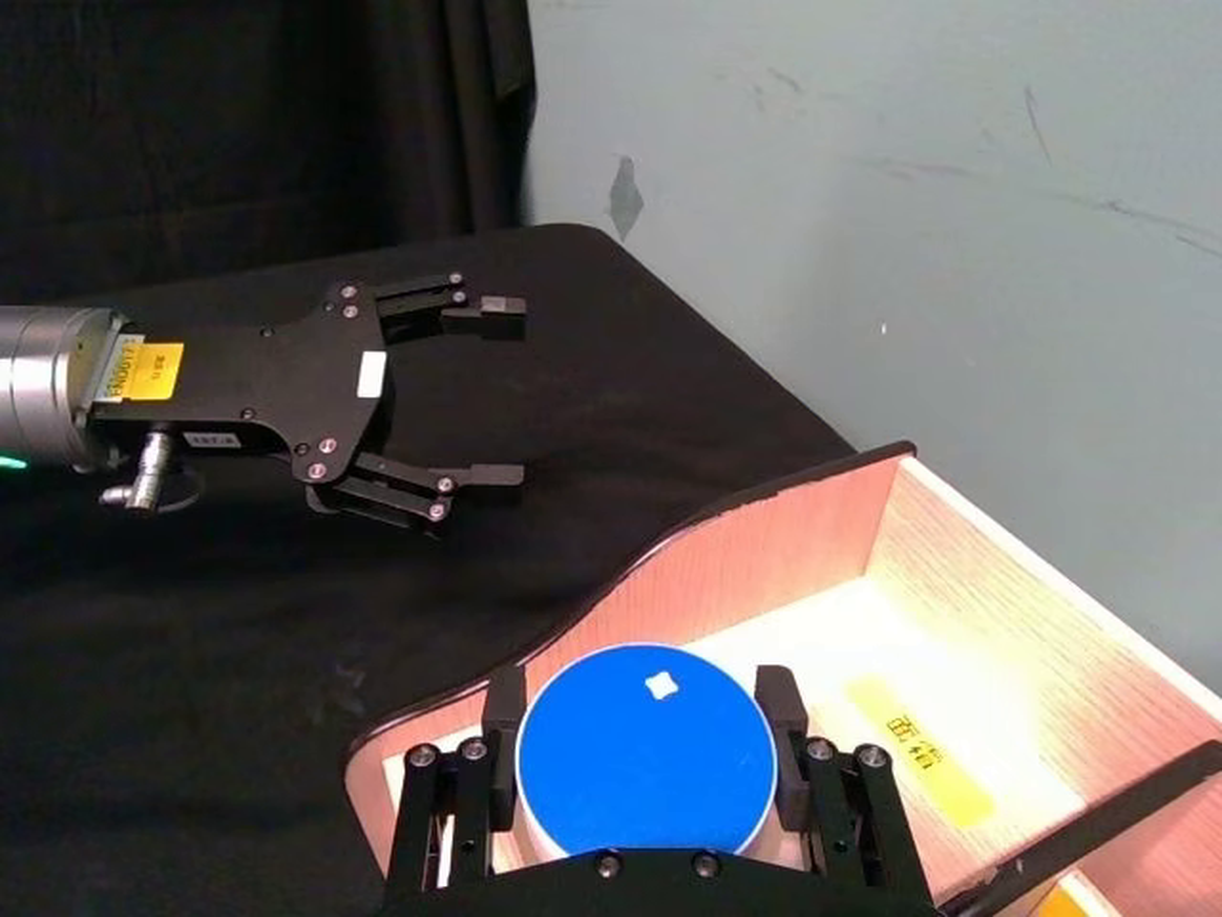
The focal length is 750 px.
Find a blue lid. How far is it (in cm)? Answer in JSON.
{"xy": [646, 749], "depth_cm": 13.7}
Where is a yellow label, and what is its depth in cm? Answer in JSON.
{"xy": [957, 793], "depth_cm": 20.5}
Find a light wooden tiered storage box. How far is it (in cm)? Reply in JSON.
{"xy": [936, 644], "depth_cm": 24.0}
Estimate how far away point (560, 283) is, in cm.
64.7
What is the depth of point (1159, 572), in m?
0.31
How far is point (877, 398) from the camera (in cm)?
44.4
